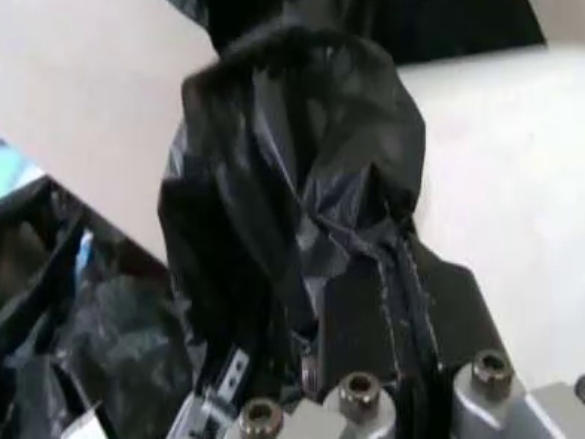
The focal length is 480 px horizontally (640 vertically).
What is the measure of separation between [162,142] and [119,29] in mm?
135

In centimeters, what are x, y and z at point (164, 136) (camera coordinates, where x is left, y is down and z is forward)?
(16.4, -7.9, 64.4)

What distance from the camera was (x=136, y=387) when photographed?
0.792m

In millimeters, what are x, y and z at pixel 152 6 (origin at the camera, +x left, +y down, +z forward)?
(141, -160, 510)

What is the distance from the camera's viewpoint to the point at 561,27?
1.356 ft

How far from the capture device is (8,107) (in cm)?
68.4

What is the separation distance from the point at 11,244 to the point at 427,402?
130.5 cm

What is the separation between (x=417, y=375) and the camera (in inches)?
3.77

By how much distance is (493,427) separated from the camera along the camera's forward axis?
3.27 inches

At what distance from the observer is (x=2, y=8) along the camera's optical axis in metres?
0.564

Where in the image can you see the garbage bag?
(298, 177)

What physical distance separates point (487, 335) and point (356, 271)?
0.124ft

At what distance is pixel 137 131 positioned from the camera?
25.71 inches

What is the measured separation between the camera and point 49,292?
3.725 ft

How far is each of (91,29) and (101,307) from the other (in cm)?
42.9
